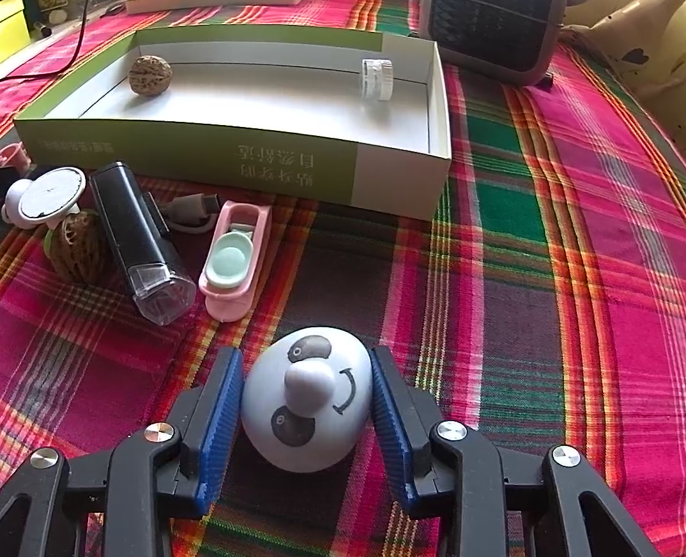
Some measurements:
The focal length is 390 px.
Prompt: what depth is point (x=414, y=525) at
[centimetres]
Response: 10.0

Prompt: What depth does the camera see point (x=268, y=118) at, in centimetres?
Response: 21.4

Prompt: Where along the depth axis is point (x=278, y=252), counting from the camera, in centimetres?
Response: 15.7

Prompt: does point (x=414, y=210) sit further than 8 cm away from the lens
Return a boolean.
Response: true

